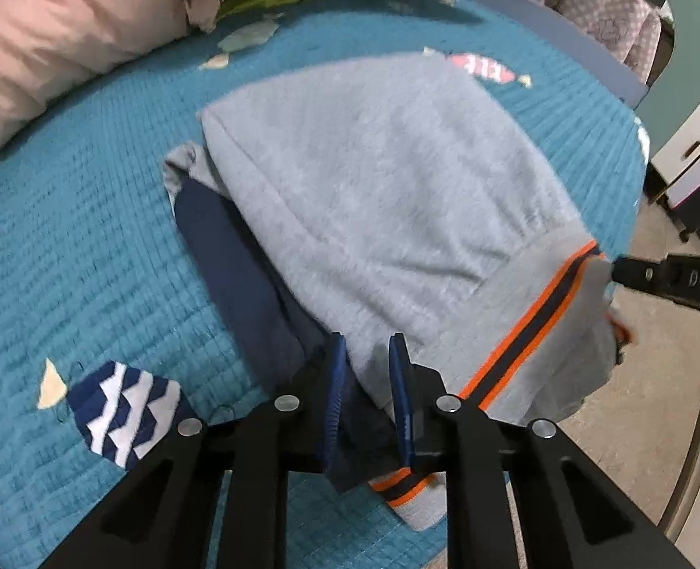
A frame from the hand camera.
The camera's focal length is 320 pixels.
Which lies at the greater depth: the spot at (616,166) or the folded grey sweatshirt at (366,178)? the spot at (616,166)
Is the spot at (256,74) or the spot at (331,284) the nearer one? the spot at (331,284)
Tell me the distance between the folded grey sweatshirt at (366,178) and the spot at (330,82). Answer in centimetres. roughly 8.2 cm
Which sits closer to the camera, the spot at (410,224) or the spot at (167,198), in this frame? the spot at (410,224)
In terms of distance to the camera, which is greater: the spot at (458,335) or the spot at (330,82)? the spot at (330,82)
